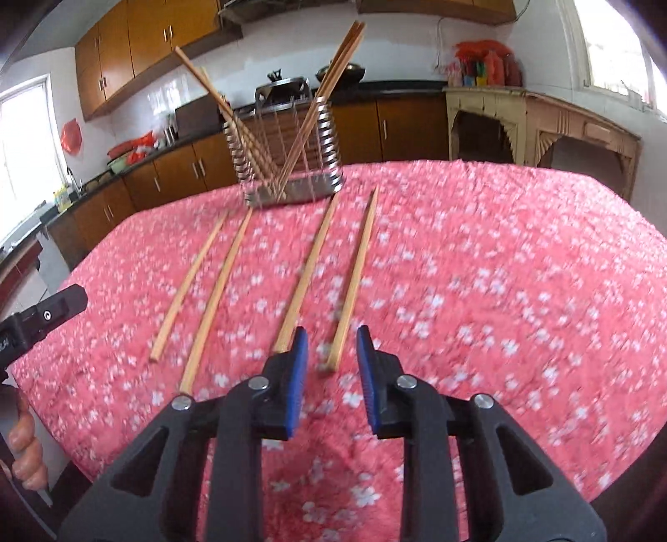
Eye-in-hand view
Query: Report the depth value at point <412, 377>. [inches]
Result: 3.1in.
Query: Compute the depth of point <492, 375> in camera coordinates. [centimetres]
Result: 11.5cm, roughly.
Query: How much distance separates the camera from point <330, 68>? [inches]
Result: Somewhere near 8.8in.
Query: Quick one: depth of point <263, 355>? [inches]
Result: Its depth is about 5.9in.
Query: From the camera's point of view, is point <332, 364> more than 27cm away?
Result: no
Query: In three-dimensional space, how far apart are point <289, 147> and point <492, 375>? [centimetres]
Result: Roughly 31.4cm in a straight line.
